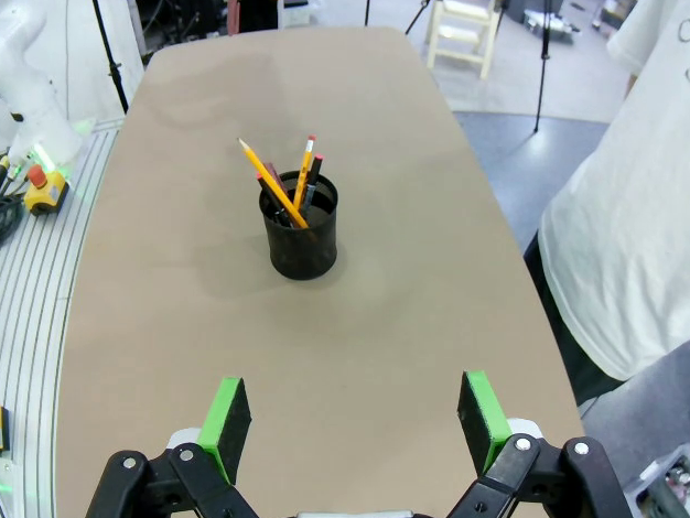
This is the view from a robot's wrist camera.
<question>Depth check: which is nearer the camera, the yellow-orange pen @ column 270, row 182 or the spot at pixel column 539, row 255?</question>
<answer>yellow-orange pen @ column 270, row 182</answer>
<question>Depth check: which is nearer the camera, the spot at pixel column 414, row 268 or the spot at pixel column 389, row 369?</question>
<answer>spot at pixel column 389, row 369</answer>
<question>Depth check: which is nearer the camera, the spot at pixel column 410, row 427 or the spot at pixel column 424, row 295?</question>
<answer>spot at pixel column 410, row 427</answer>
<question>Depth check: which is nearer the camera, the orange pen @ column 304, row 168 or the spot at pixel column 547, row 49?</question>
<answer>orange pen @ column 304, row 168</answer>
<question>Estimate the camera's range to the spot at pixel column 606, row 375. Use centimeters.</question>
<answer>54.7</answer>
<question>Measure the straight-line distance from the orange pen @ column 304, row 168 to the yellow-orange pen @ column 270, row 182. Use centimeters.</question>
<answer>4.1</answer>
